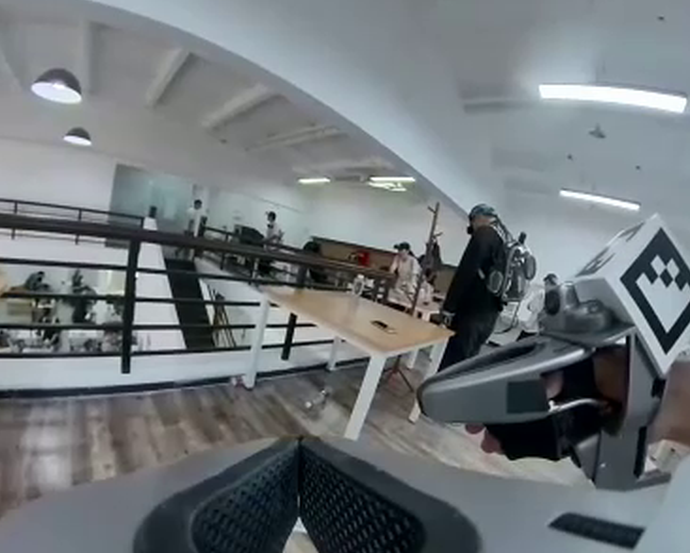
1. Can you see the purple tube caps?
no
